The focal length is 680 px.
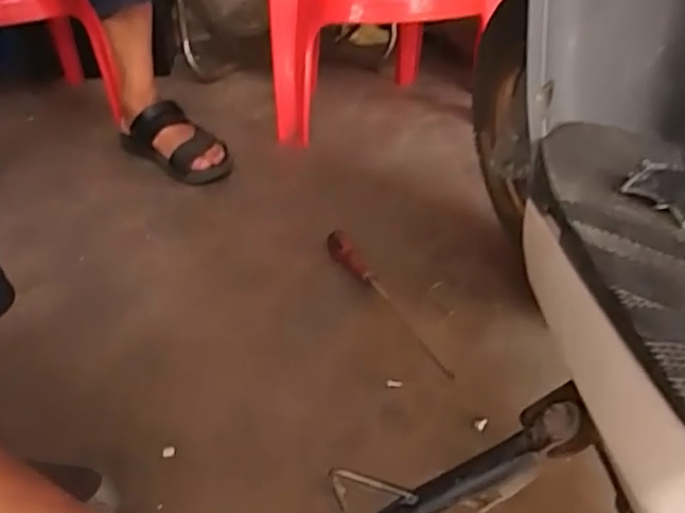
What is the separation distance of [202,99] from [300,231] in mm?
715

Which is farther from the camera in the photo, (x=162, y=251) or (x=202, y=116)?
(x=202, y=116)

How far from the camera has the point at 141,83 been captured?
1247 millimetres

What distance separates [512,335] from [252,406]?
0.323 metres

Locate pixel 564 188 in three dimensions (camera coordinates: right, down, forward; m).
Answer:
(0.137, -0.042, 0.421)

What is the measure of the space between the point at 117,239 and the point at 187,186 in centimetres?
20.5

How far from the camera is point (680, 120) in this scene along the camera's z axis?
1.519ft

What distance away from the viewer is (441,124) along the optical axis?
144.2cm

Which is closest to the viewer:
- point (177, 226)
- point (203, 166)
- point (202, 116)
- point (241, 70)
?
point (177, 226)

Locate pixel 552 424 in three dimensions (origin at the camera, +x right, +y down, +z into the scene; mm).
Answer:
(129, 103, 417)

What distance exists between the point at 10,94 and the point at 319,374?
1.120 m

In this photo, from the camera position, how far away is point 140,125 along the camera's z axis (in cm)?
124.8

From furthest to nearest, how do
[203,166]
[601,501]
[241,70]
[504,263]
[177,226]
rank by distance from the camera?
[241,70] > [203,166] > [177,226] > [504,263] > [601,501]

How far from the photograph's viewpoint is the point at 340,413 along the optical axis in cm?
74.3

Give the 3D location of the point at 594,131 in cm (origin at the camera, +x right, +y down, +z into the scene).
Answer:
(17.5, -8.7, 47.8)

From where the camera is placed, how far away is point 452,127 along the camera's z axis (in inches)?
56.13

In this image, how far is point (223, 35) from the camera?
5.514 ft

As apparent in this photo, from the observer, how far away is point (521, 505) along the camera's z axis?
623mm

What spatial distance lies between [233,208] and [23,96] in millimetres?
708

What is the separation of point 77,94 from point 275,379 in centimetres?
103.9

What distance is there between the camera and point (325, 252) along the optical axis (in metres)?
0.988

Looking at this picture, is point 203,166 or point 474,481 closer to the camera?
point 474,481

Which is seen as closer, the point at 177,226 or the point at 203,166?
the point at 177,226
